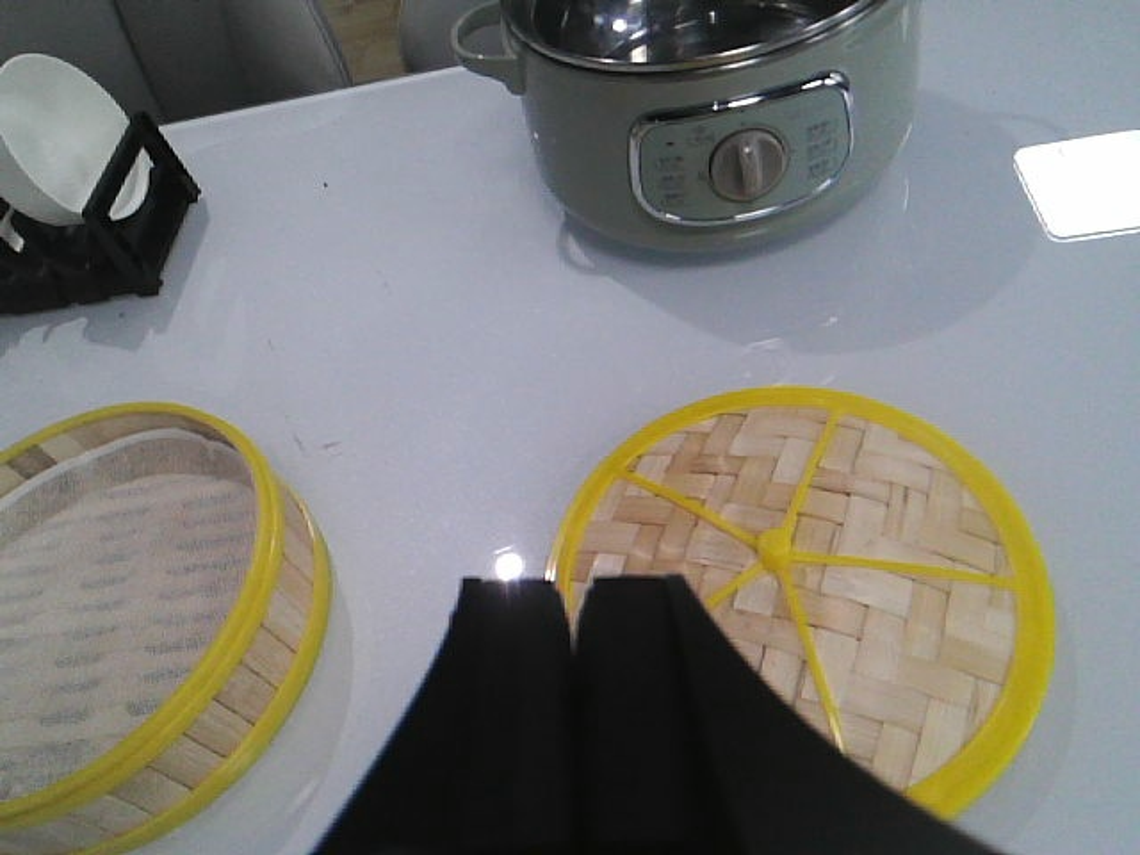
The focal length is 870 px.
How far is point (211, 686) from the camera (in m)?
0.380
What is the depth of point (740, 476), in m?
0.422
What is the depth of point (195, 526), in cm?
47.5
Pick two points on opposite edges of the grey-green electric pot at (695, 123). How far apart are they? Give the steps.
True size ≈ 22.8 cm
Edge pixels: (528, 125), (909, 125)
Size in the image = 909 - 528 = 381 px
